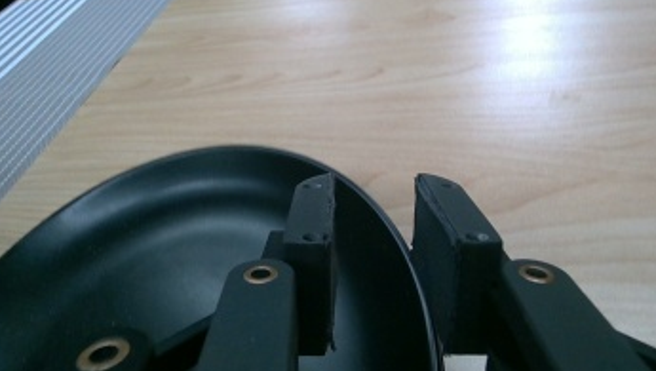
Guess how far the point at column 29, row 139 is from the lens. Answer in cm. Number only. 35.8
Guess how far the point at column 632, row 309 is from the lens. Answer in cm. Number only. 16.2
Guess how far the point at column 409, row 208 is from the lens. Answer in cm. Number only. 21.9
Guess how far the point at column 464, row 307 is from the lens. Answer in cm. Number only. 7.7
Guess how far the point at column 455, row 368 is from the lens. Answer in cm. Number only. 16.6
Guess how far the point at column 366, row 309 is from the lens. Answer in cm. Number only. 16.8
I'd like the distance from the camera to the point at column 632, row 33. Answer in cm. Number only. 25.8
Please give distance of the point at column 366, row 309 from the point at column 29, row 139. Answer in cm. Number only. 34.2
